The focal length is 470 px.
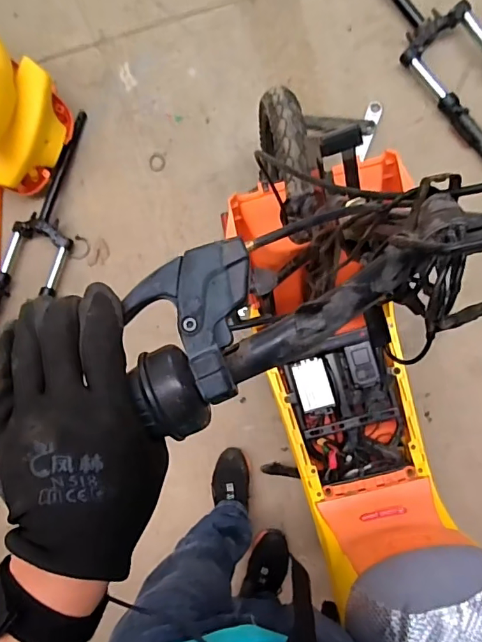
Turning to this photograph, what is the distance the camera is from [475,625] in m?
0.522

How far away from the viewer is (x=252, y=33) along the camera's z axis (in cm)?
138.1

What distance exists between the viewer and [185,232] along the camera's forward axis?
1.311 m

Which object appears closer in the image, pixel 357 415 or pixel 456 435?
pixel 357 415

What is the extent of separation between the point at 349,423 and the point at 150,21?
1194 millimetres

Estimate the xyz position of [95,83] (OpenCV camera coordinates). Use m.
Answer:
(-0.401, -0.634, 1.366)

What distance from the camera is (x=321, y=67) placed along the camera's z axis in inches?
53.71

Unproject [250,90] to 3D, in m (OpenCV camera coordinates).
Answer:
(0.017, -0.596, 1.356)

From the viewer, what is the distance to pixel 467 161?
1.289m

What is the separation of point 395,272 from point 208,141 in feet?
3.757

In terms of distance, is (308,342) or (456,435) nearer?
(308,342)

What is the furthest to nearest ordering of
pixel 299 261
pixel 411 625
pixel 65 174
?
1. pixel 65 174
2. pixel 299 261
3. pixel 411 625

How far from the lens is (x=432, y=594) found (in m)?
0.545

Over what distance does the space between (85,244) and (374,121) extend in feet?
2.676

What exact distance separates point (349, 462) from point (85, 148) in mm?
1073

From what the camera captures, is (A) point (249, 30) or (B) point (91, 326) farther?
(A) point (249, 30)

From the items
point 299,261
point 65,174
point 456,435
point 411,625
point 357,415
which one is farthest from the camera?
point 65,174

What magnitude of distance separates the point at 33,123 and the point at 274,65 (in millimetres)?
644

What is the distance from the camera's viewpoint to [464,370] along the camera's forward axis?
122.8 cm

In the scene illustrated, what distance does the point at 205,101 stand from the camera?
135.6 cm

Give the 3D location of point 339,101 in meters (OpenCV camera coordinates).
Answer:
(0.254, -0.568, 1.375)

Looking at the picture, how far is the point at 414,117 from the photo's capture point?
1329 mm

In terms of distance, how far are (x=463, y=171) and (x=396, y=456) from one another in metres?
0.745
